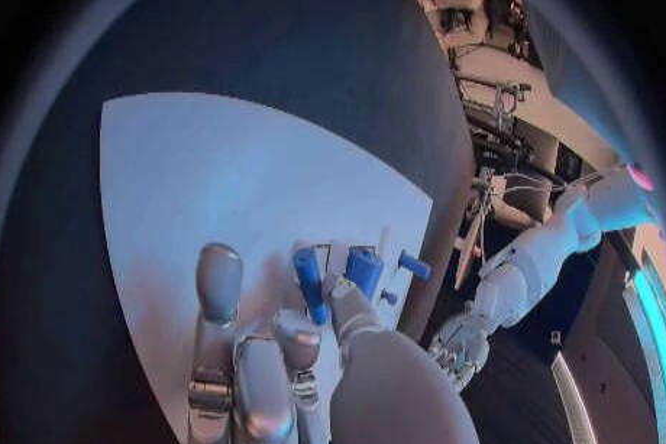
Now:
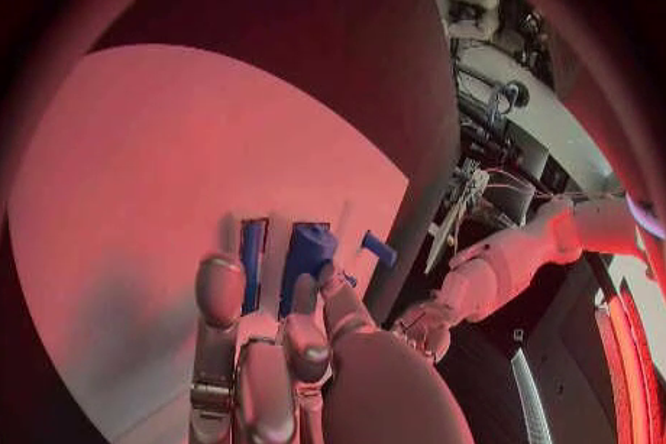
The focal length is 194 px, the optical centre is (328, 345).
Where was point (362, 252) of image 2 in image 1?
[399, 270]
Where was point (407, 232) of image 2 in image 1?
[436, 247]
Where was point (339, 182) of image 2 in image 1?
[377, 211]
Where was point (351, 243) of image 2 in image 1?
[390, 263]
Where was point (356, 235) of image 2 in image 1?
[394, 255]
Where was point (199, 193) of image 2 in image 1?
[278, 224]
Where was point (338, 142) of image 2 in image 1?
[374, 178]
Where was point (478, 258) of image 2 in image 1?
[506, 263]
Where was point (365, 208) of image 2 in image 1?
[399, 231]
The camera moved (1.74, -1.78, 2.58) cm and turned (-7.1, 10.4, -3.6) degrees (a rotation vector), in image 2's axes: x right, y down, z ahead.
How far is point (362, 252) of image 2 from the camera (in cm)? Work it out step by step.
Match in image 1: (399, 270)
Lens distortion: too large to triangulate
Depth ≈ 27.2 cm
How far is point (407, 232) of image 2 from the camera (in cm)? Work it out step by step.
Match in image 1: (436, 247)
Lens distortion: too large to triangulate
Depth ≈ 41.0 cm
